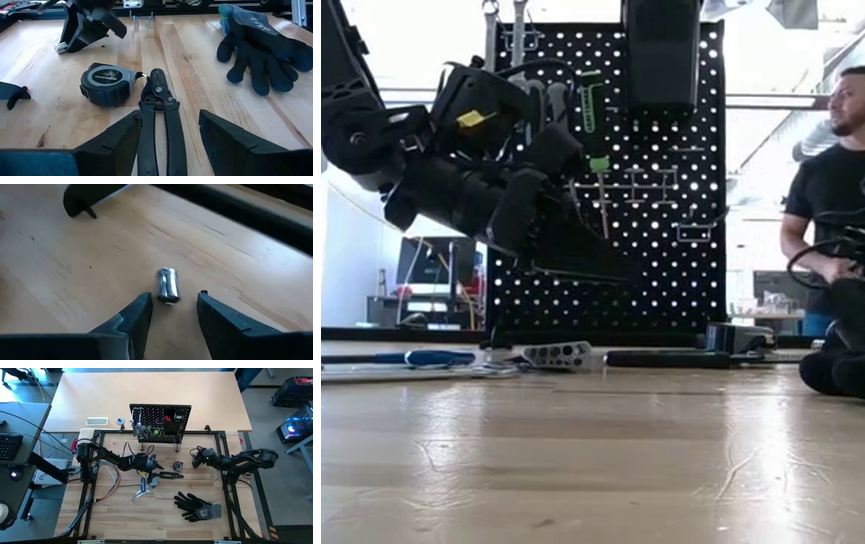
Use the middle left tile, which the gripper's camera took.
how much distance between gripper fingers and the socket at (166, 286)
~1.2 cm
